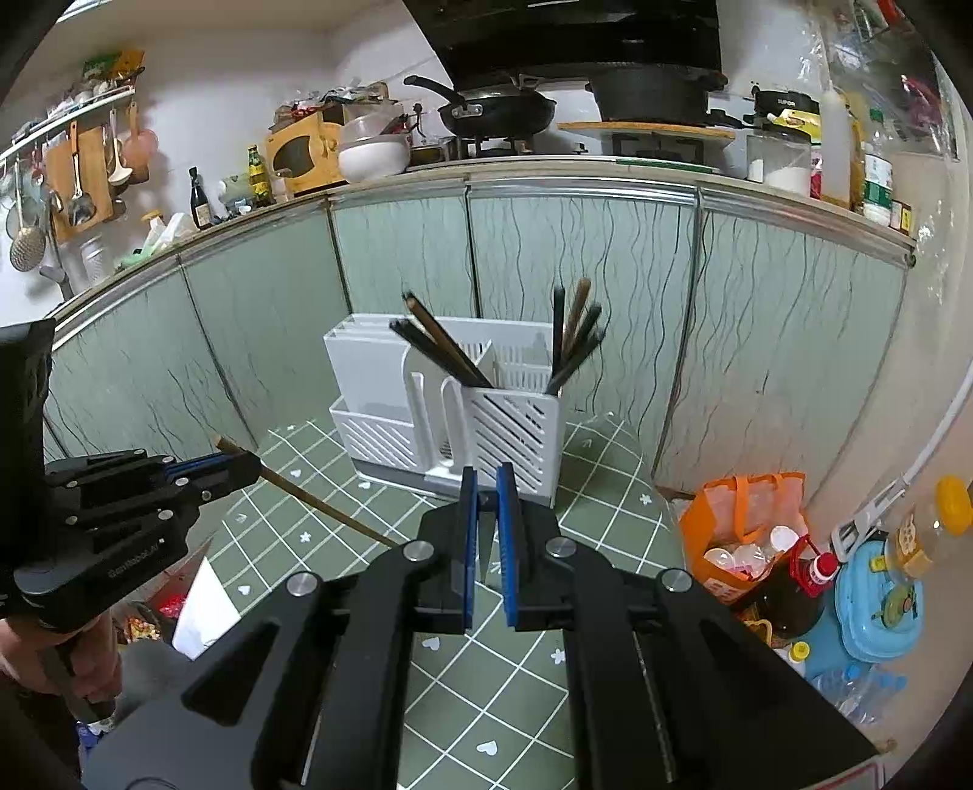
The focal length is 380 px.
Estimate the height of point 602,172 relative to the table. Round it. approx. 31 cm
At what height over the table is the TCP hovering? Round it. approx. 23 cm
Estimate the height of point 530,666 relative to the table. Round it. approx. 0 cm
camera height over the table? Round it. approx. 34 cm
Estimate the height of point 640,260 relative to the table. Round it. approx. 15 cm
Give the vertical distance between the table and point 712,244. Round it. approx. 21 cm
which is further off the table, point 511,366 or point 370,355 point 370,355
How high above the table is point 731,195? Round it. approx. 30 cm
